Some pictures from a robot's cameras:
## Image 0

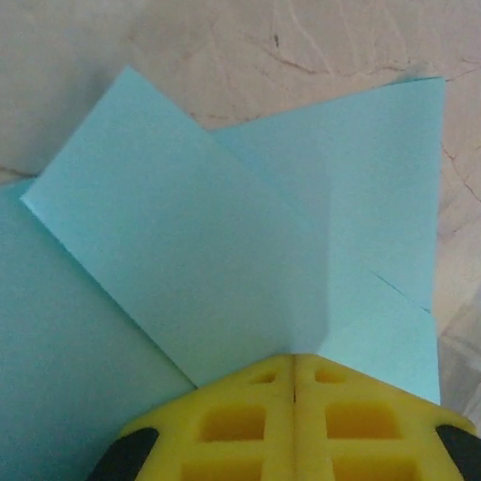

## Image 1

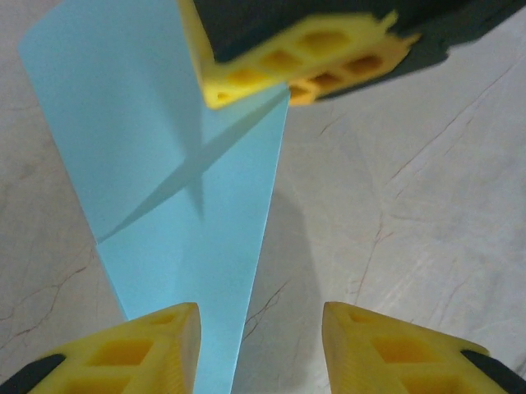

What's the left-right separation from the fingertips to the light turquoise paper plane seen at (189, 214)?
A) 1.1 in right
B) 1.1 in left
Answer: B) 1.1 in left
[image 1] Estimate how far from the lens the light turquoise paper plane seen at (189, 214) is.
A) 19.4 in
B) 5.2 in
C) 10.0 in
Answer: B) 5.2 in
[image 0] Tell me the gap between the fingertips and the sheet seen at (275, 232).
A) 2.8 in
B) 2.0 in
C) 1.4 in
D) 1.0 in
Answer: C) 1.4 in
